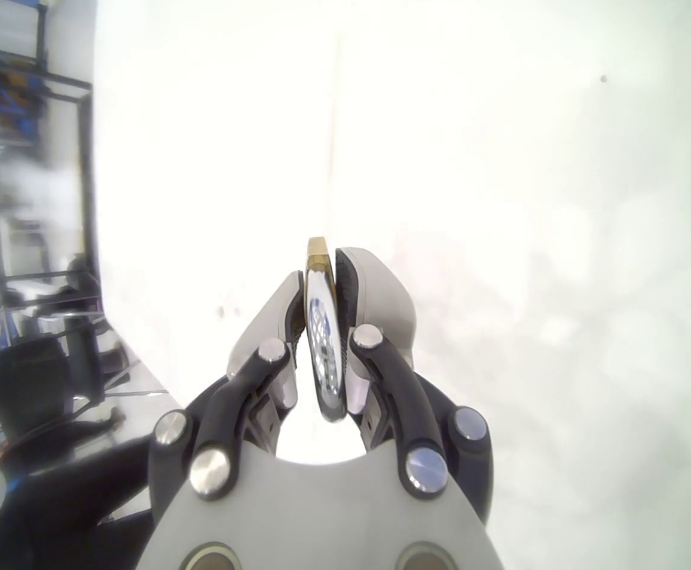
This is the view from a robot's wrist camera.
Operator: What depth does the camera see the lock seen at (321, 331) at?
Robot: approx. 9.7 cm
Operator: Say the depth of point (388, 138).
Robot: approx. 14.1 cm
Operator: Say which is nearer to the lens: point (511, 15) or point (371, 55).
Robot: point (511, 15)
Operator: For my depth test, please say which of point (43, 416) and point (291, 121) is the farther object.
Robot: point (43, 416)
Operator: camera to point (550, 460) distance pls
Robot: approx. 12.2 cm
Operator: How far apart, point to point, are point (371, 55) and the lock seen at (321, 331)?
Robot: approx. 13.8 cm
Operator: How far do you reckon point (550, 460) is from point (43, 416)?
Robot: approx. 186.2 cm
Operator: How far is point (248, 299) from me, looking through this camera?
Robot: approx. 22.7 cm
